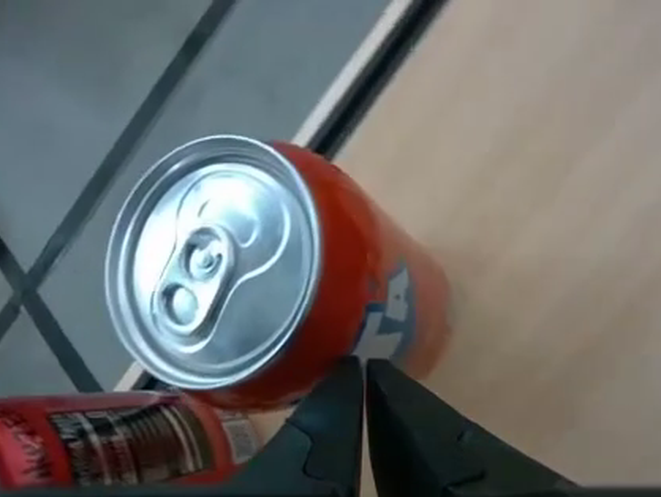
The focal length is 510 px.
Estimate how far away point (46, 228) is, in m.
1.623
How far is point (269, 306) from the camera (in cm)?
10.2
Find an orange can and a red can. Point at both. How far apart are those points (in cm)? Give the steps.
Orange can: at (271, 279), depth: about 10.2 cm
Red can: at (127, 437), depth: about 15.6 cm
Offset across the image: about 6.8 cm
Depth offset = 15.6 - 10.2 = 5.4 cm
Distance = sqrt(offset across the image^2 + depth offset^2) = sqrt(6.8^2 + 5.4^2) = 8.7 cm
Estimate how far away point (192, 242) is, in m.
0.110
